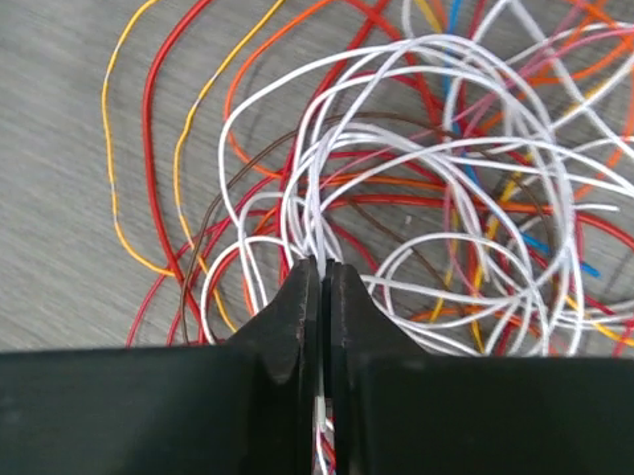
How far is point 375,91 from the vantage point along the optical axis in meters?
0.192

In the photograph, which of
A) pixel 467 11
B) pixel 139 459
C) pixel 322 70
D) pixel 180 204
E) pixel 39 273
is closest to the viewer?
pixel 139 459

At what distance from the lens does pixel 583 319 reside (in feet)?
0.583

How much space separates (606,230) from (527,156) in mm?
39

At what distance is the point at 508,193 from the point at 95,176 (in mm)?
176

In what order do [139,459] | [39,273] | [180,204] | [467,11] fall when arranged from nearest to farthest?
1. [139,459]
2. [467,11]
3. [180,204]
4. [39,273]

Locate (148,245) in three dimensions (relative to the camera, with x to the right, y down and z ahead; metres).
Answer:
(-0.075, 0.003, 0.234)

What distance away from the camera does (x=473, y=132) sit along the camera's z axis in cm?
18.0

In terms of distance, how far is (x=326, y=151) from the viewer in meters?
0.186

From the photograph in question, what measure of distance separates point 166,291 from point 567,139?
0.177 meters

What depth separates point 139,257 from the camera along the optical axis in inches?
9.28

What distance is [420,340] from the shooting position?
0.290ft

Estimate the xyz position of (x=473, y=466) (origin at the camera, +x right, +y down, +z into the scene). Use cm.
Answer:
(0.9, 1.4, 3.1)

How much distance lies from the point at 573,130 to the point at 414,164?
56 millimetres

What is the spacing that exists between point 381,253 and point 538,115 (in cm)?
7.6

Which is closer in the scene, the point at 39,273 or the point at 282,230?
the point at 282,230

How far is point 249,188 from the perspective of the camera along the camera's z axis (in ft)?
0.709

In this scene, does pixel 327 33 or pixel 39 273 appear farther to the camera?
pixel 39 273

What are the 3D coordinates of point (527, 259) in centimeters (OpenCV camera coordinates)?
(7.1, 0.8, 17.3)

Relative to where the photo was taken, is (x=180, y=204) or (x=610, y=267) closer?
(x=610, y=267)

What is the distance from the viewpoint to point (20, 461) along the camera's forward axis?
3.1 cm

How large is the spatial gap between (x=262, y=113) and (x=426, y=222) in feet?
0.258

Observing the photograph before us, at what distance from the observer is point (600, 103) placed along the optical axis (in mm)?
170
